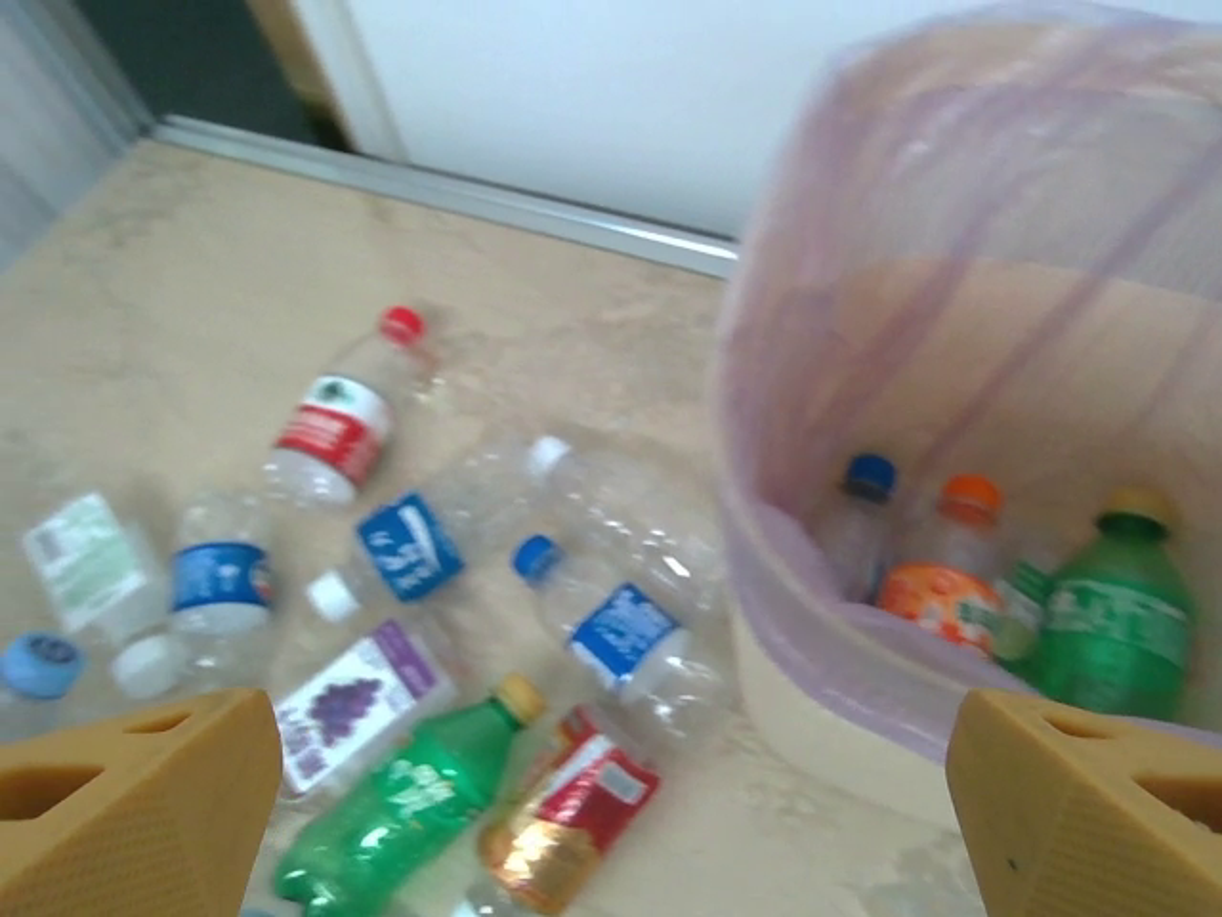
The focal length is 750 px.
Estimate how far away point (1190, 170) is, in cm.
27.0
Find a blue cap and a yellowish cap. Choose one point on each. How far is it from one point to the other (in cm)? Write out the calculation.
Blue cap: pixel (41, 663), depth ≈ 33.7 cm
Yellowish cap: pixel (520, 696), depth ≈ 42.0 cm
Gap across the image ≈ 21.2 cm
Depth gap = 42.0 − 33.7 = 8.3 cm
Total distance = √(gap across the image² + depth gap²) = √(21.2² + 8.3²) = 22.8 cm
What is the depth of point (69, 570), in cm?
49.2
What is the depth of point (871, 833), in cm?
40.5
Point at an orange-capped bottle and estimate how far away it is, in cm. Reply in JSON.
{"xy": [940, 583], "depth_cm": 36.8}
